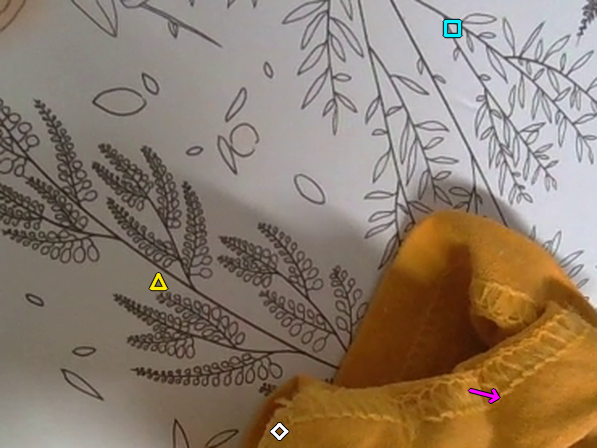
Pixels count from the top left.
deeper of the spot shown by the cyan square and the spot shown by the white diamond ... the spot shown by the cyan square
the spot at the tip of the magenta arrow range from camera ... 9.9 cm
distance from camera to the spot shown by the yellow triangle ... 11.4 cm
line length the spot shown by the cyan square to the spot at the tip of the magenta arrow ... 7.9 cm
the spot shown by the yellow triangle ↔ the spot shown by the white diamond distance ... 4.1 cm
